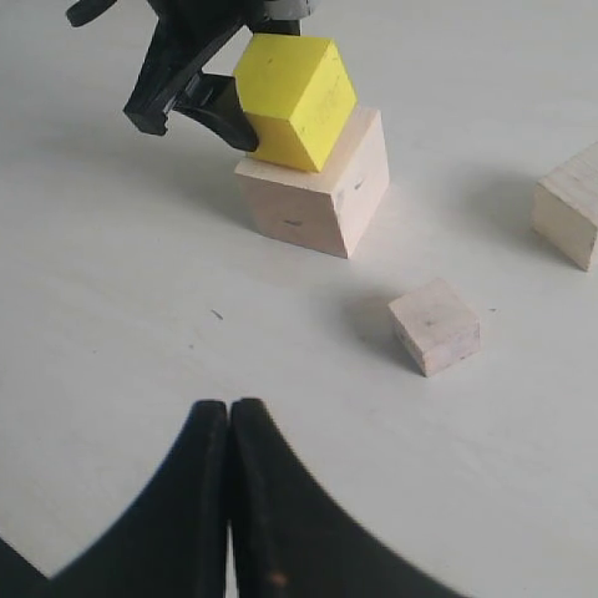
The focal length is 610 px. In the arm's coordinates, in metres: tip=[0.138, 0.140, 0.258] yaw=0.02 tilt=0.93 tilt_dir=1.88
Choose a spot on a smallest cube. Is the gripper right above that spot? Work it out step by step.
Smallest cube: at (437, 327)
Where the gripper would land: (389, 569)
Gap right in the image ≈ 0.050 m
Gap up in the image ≈ 0.130 m
Image right, in the arm's axes = (cos(yaw), sin(yaw)) = (cos(0.02), sin(0.02)) = (1.000, 0.020)
Image up, in the arm's axes = (-sin(yaw), cos(yaw)) = (-0.020, 1.000)
Move = gap right · image right + gap up · image up = 0.050 · (1.000, 0.020) + 0.130 · (-0.020, 1.000) = (0.047, 0.131) m
Goal = tip + move = (0.138, 0.140) + (0.047, 0.131) = (0.185, 0.271) m
Distance to move = √(0.047² + 0.131²) = 0.139 m
Lined up (within 0.02 m)? 0.139 ≥ 0.02, so no
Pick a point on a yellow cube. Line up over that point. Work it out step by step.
Yellow cube: at (295, 92)
Where the gripper would land: (389, 569)
Gap right in the image ≈ -0.010 m
Gap up in the image ≈ 0.257 m
Image right, in the arm's axes = (cos(yaw), sin(yaw)) = (cos(0.02), sin(0.02)) = (1.000, 0.020)
Image up, in the arm's axes = (-sin(yaw), cos(yaw)) = (-0.020, 1.000)
Move = gap right · image right + gap up · image up = -0.010 · (1.000, 0.020) + 0.257 · (-0.020, 1.000) = (-0.015, 0.257) m
Goal = tip + move = (0.138, 0.140) + (-0.015, 0.257) = (0.123, 0.397) m
Distance to move = √((-0.015)² + 0.257²) = 0.257 m
Lined up before moving (within 0.02 m)? 0.257 ≥ 0.02, so no
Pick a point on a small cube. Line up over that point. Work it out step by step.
Small cube: at (578, 198)
Where the gripper would land: (389, 569)
Gap right in the image ≈ 0.143 m
Gap up in the image ≈ 0.200 m
Image right, in the arm's axes = (cos(yaw), sin(yaw)) = (cos(0.02), sin(0.02)) = (1.000, 0.020)
Image up, in the arm's axes = (-sin(yaw), cos(yaw)) = (-0.020, 1.000)
Move = gap right · image right + gap up · image up = 0.143 · (1.000, 0.020) + 0.200 · (-0.020, 1.000) = (0.139, 0.203) m
Goal = tip + move = (0.138, 0.140) + (0.139, 0.203) = (0.277, 0.343) m
Distance to move = √(0.139² + 0.203²) = 0.246 m
Lined up before moving (within 0.02 m)? 0.246 ≥ 0.02, so no
